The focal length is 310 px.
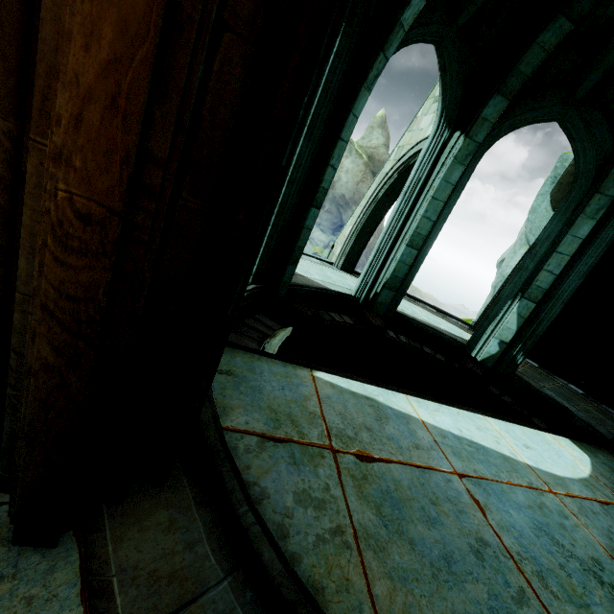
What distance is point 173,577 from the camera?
5.45 ft

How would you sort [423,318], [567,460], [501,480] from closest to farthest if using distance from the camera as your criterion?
[501,480], [567,460], [423,318]

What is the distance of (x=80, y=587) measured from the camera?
58.6 inches

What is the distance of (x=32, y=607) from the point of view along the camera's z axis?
137 centimetres

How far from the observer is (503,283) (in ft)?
35.0

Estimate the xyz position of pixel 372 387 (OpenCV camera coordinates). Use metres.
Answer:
(0.98, 1.20, 4.59)

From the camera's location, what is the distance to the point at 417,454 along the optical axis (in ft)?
11.7

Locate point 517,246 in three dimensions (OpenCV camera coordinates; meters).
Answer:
(8.45, -2.44, 12.32)

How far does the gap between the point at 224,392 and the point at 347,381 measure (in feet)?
6.32

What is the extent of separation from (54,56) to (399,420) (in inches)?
171

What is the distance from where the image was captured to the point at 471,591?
234cm

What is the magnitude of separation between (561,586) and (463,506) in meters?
0.89

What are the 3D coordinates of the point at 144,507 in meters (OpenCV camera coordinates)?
(-1.01, 1.25, 1.90)

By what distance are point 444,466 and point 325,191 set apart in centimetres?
483

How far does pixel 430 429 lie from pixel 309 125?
509cm

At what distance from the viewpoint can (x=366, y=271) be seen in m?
8.32

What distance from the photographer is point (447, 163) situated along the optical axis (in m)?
7.07

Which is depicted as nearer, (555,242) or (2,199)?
(2,199)

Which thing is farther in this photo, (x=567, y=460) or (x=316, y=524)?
(x=567, y=460)

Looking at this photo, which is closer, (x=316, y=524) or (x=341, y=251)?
(x=316, y=524)

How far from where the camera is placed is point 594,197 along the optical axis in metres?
6.68

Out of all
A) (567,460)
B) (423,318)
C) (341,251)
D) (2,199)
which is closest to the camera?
(2,199)

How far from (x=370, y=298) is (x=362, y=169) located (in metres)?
46.9
